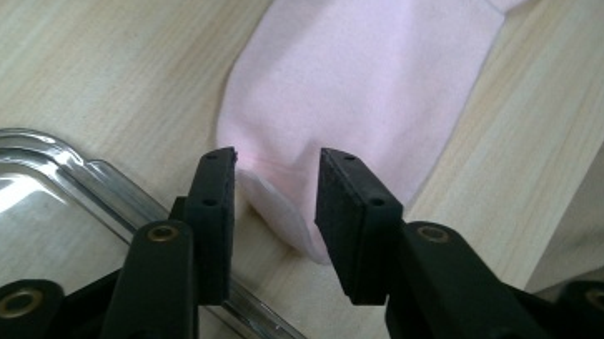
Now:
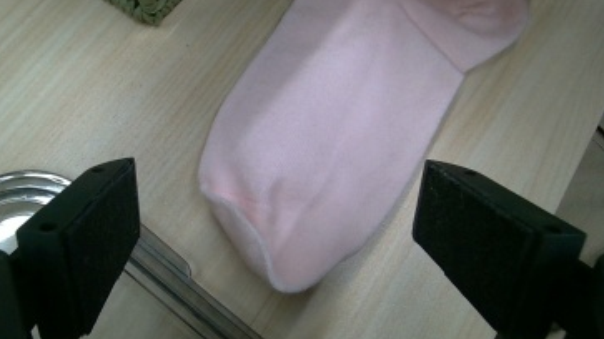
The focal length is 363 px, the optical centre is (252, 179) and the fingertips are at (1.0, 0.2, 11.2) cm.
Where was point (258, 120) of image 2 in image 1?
[281, 78]
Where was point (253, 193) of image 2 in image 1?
[284, 158]
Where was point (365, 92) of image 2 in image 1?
[393, 44]
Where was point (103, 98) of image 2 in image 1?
[94, 49]
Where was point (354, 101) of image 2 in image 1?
[382, 53]
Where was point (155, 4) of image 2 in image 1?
out of view
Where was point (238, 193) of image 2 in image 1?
[265, 158]
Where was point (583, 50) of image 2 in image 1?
out of view
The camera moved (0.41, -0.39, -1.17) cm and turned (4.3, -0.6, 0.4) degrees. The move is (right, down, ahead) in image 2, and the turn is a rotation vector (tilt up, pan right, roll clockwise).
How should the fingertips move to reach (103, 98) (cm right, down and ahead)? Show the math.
In image 1: (94, 49)
Lens distortion: small
Corrected for the turn = (94, 49) rotated by (-4.3, 0.6, -0.4) degrees = (101, 81)
Parallax in y = 81 − 98 = -17 px
Pixels from centre = 81 − 179 = -98 px
Depth = (focal length × move down − pixels from centre × move ahead) ÷ parallax = (363 × (-0.39) − (-98) × (-1.17)) ÷ (-17) = (-141.57 − 114.66) ÷ (-17) = -256.23 ÷ (-17) = 15.1 cm
Right of the camera = (x − centre x) × depth ÷ focal length = (103 − 252) × 15.1 ÷ 363 = -6.2 cm
Down from the camera = (y − centre y) × depth ÷ focal length = (98 − 179) × 15.1 ÷ 363 = -3.4 cm
From the fingertips = (right, down, depth) − fingertips = (-6.2, -3.4, 15.1) − (1.0, 0.2, 11.2) = (-7.2, -3.6, 3.9) cm
Between the fingers? no
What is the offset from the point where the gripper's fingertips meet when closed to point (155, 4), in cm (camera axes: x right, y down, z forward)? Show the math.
In image 1: out of view, so can't triangulate
Estimated depth ≈ 13.8 cm
Right of the camera = (x − centre x) × depth ÷ focal length = (155 − 252) × 13.8 ÷ 363 = -3.7 cm
Down from the camera = (y − centre y) × depth ÷ focal length = (4 − 179) × 13.8 ÷ 363 = -6.7 cm
From the fingertips = (right, down, depth) − fingertips = (-3.7, -6.7, 13.8) − (1.0, 0.2, 11.2) = (-4.7, -6.9, 2.6) cm
Between the fingers? no
